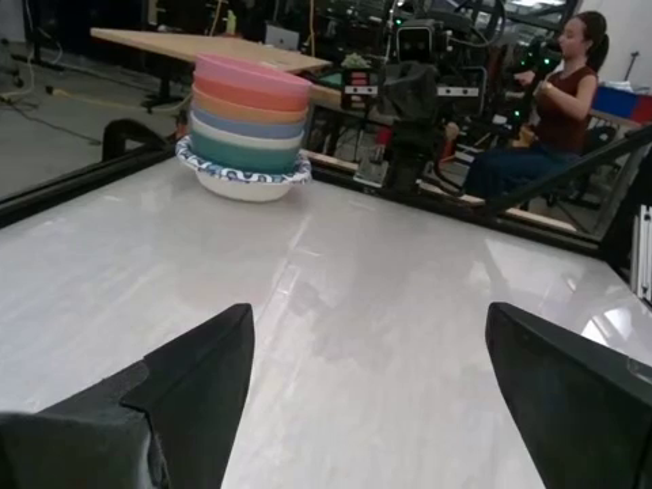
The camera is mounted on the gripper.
Q1. Estimate the true distance between the spot at (300,462) and the spot at (439,72).
A1. Around 19.1 inches.

Q2. Can you estimate how far the spot at (167,181) is from the spot at (421,269)?
A2. Around 14.4 inches.

Q3. need distance the spot at (317,406) to the spot at (288,352)
A3. Around 2.3 inches.

Q4. Figure out the depth difference between the spot at (288,352) and the closer spot at (520,417)
A4. Around 10.7 inches.

Q5. Is the spot at (317,406) nearer the camera than the spot at (421,269) is?
A5. Yep.

